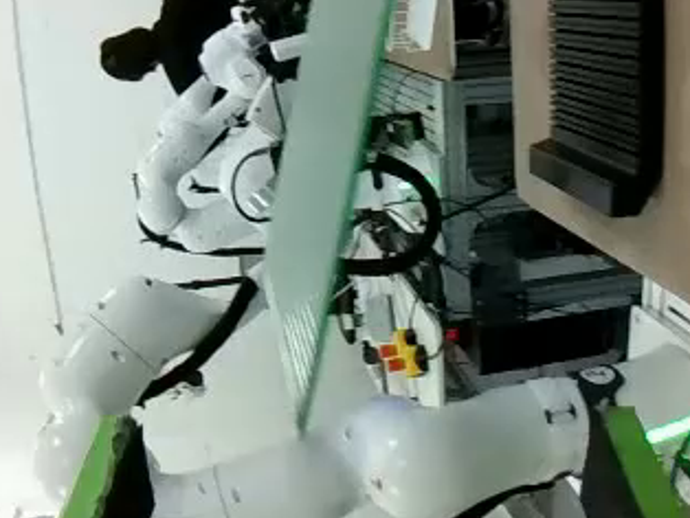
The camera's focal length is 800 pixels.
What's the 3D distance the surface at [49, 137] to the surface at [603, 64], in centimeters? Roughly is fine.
roughly 481 cm
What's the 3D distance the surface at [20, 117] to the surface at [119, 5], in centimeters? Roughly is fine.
roughly 97 cm
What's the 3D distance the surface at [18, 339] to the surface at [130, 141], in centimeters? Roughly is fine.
roughly 166 cm
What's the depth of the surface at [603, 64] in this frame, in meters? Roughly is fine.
roughly 0.64 m
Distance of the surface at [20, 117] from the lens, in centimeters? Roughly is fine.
roughly 477 cm
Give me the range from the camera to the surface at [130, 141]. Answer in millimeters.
roughly 5088 mm
